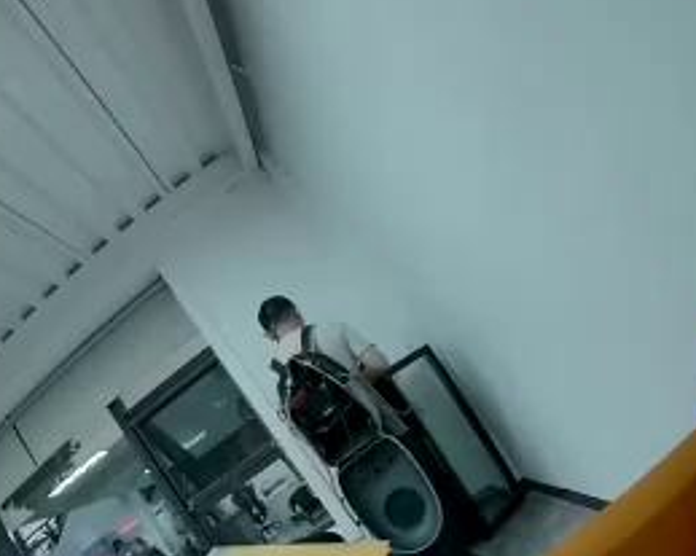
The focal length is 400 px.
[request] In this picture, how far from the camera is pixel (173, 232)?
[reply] About 2.67 metres.
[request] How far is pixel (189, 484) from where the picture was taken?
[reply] About 2.36 metres.
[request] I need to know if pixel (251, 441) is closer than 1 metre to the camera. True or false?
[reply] False.
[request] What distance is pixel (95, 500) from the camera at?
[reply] About 2.31 metres.
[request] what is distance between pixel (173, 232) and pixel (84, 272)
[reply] About 0.68 metres.
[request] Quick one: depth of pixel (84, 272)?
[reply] About 2.55 metres.
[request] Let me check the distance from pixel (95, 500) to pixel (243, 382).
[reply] About 1.53 metres.
